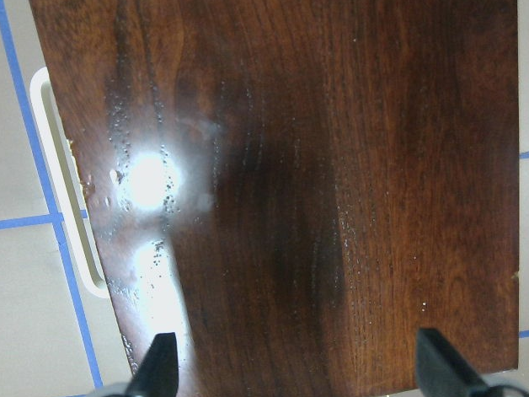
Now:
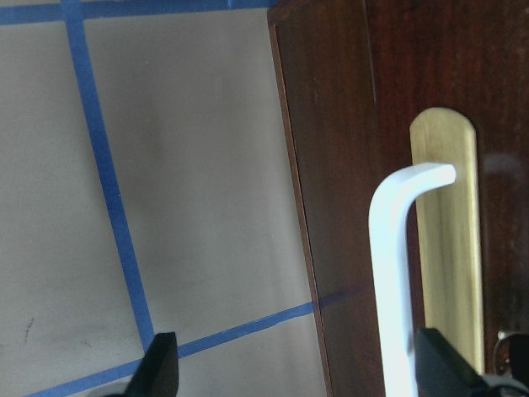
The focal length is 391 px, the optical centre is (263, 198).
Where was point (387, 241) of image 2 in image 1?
[36, 104]
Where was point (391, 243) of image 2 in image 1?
[37, 105]
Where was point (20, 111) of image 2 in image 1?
out of view
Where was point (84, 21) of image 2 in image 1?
out of view
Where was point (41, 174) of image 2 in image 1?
out of view
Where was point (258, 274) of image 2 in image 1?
hidden
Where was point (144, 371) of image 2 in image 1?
on the gripper
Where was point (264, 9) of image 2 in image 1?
out of view
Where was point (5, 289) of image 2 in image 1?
out of view
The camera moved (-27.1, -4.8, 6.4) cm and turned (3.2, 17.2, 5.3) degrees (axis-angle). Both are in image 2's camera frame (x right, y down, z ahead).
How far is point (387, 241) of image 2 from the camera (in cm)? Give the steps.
In image 1: (36, 104)
Lens distortion: small
With the camera's turn undone = (36, 104) rotated by (-3.2, -17.2, -5.3) degrees = (-166, 137)
Shift in x = -166 − 387 = -553 px
Pixels from centre = -166 − 263 = -429 px
Depth = (focal length × move right − pixels from centre × move ahead) / shift = (391 × (-27.1) − (-429) × 6.4) / (-553) = (-10596.1 − (-2745.6)) / (-553) = -7850.5 / (-553) = 14.2 cm
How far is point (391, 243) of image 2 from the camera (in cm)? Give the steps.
In image 1: (37, 105)
Lens distortion: small
With the camera's turn undone = (37, 105) rotated by (-3.2, -17.2, -5.3) degrees = (-165, 139)
Shift in x = -165 − 391 = -556 px
Pixels from centre = -165 − 263 = -428 px
Depth = (focal length × move right − pixels from centre × move ahead) / shift = (391 × (-27.1) − (-428) × 6.4) / (-556) = (-10596.1 − (-2739.2)) / (-556) = -7856.9 / (-556) = 14.1 cm
